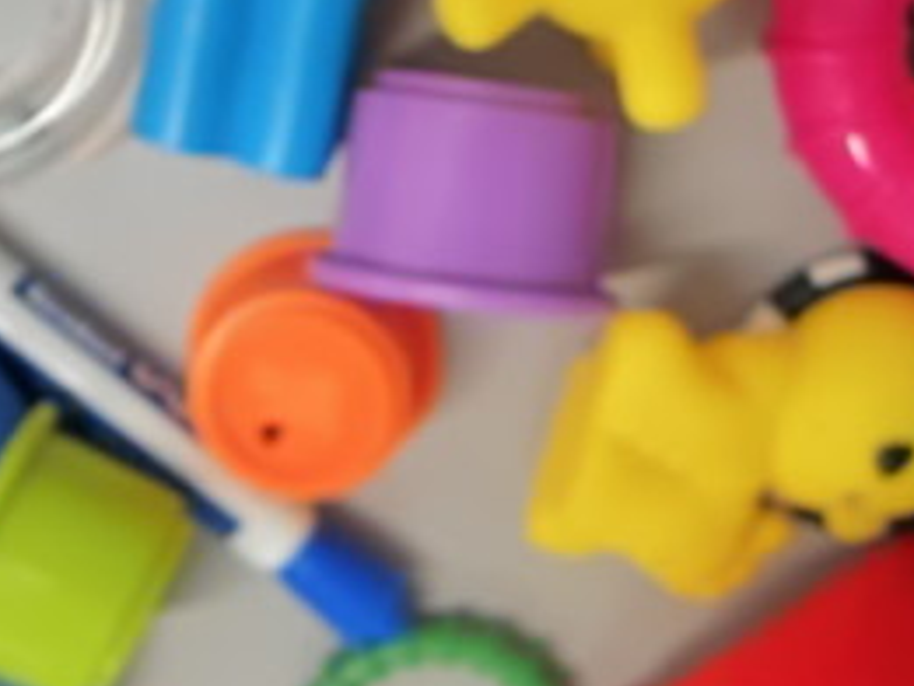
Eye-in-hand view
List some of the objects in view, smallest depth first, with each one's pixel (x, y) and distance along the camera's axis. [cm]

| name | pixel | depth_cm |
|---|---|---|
| purple cup | [488, 197] | 30.4 |
| orange cup | [302, 390] | 32.9 |

